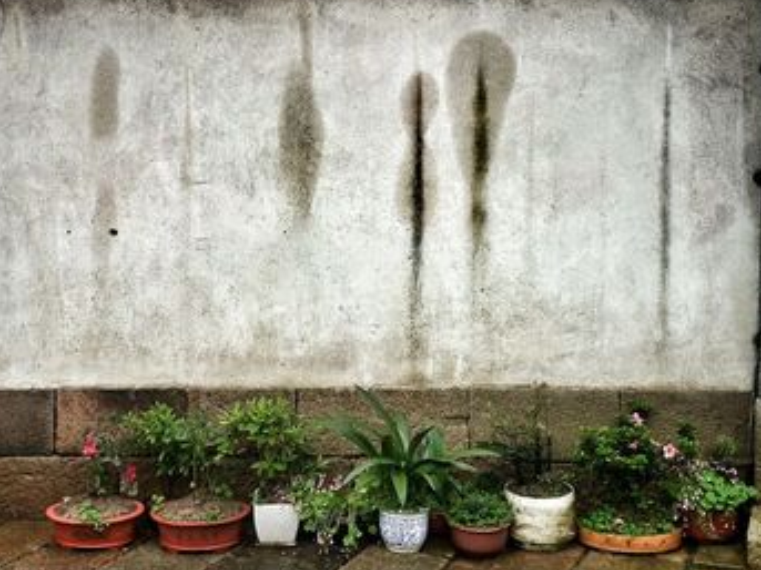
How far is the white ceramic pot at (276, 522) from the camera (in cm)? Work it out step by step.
Edges: (253, 524), (299, 524)
Real size ≈ 25.2 cm
Size in the image = 299 - 253 = 46 px
Focal length ≈ 1080 px
Distance = focal length × real size / size in the image = 1080 × 25.2 / 46 = 591.7 cm
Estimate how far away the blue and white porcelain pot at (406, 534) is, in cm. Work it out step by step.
Edges: (379, 531), (428, 531)
Real size ≈ 25.6 cm
Size in the image = 428 - 379 = 49 px
Distance = focal length × real size / size in the image = 1080 × 25.6 / 49 = 564.2 cm
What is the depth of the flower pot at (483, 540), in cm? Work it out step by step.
Edges: (450, 535), (509, 537)
Real size ≈ 30.9 cm
Size in the image = √((509 - 450)² + (537 - 535)²) = 59 px
Distance = focal length × real size / size in the image = 1080 × 30.9 / 59 = 565.6 cm
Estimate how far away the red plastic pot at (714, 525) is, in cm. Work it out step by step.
Edges: (685, 528), (738, 526)
Real size ≈ 28.2 cm
Size in the image = √((738 - 685)² + (528 - 526)²) = 53 px
Distance = focal length × real size / size in the image = 1080 × 28.2 / 53 = 574.6 cm
